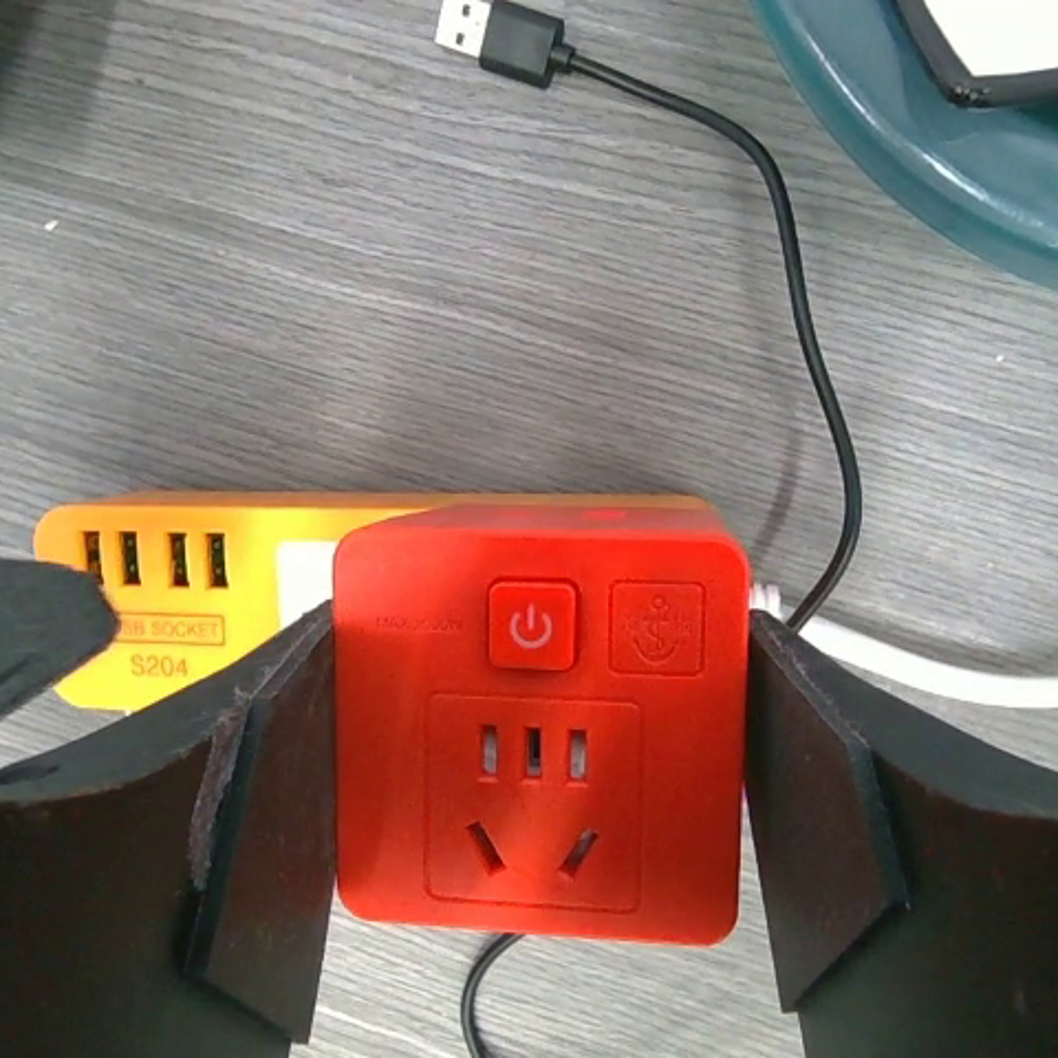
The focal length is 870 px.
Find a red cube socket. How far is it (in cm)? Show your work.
Position in the image: (543, 660)
Edges: (338, 721), (743, 721)
Apparent size = 743 - 338 = 405 px
Physical size: about 5.7 cm
Distance = focal length * physical size / apparent size = 870 * 5.7 / 405 = 12.2 cm
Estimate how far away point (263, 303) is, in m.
0.220
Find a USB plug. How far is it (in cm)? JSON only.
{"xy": [516, 42], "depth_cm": 20.3}
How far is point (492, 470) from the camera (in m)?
0.217
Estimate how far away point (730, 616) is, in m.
0.116
